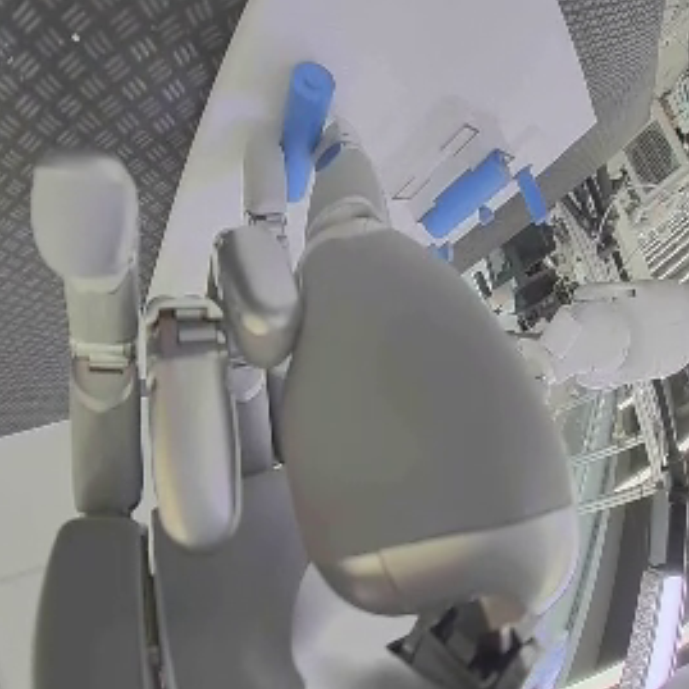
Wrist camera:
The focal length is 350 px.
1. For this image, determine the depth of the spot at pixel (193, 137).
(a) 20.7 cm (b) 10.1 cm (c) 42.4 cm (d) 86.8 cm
(b) 10.1 cm
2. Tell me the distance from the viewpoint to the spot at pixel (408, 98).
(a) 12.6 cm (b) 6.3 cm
(a) 12.6 cm
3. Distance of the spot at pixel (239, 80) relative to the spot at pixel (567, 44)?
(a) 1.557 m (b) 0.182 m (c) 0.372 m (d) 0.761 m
(b) 0.182 m
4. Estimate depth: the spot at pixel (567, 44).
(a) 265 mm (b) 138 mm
(b) 138 mm
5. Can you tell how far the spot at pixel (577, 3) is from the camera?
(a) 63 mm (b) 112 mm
(b) 112 mm
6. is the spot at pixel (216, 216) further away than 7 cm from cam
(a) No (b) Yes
(b) Yes
